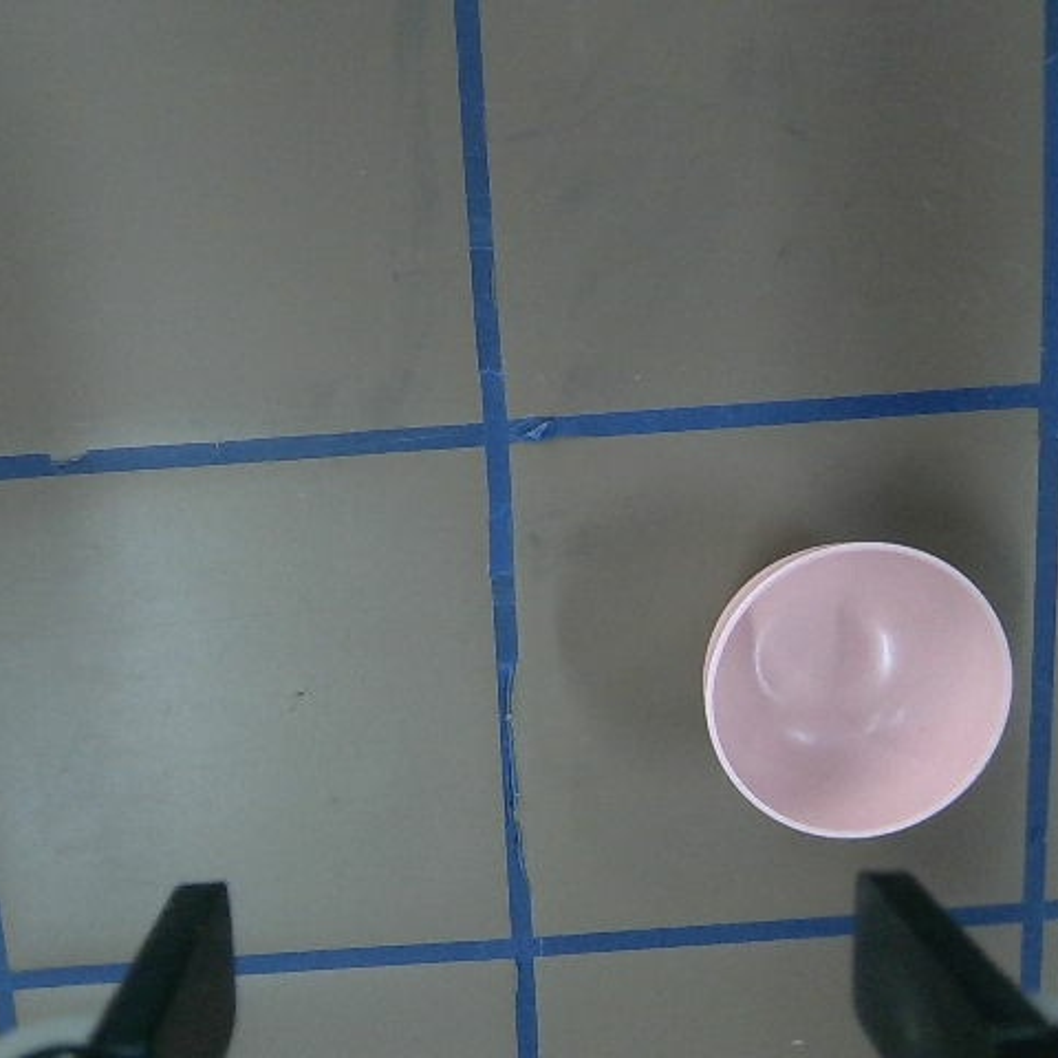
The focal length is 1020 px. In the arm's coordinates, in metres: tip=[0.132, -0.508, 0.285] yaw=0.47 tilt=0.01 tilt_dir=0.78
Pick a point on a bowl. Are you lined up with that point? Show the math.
Bowl: at (860, 673)
Spot straight below the gripper: (487, 602)
Gap right in the image ≈ 0.161 m
Gap up in the image ≈ -0.035 m
Image right, in the arm's axes = (cos(yaw), sin(yaw)) = (cos(0.47), sin(0.47)) = (0.892, 0.453)
Image up, in the arm's axes = (-sin(yaw), cos(yaw)) = (-0.453, 0.892)
Move = gap right × image right + gap up × image up = 0.161 × (0.892, 0.453) + (-0.035) × (-0.453, 0.892) = (0.159, 0.042) m
Target = tip + move = (0.132, -0.508) + (0.159, 0.042) = (0.291, -0.466) m
Length of the move = √(0.159² + 0.042²) = 0.164 m
Lined up (within 0.02 m)? 0.164 ≥ 0.02, so no
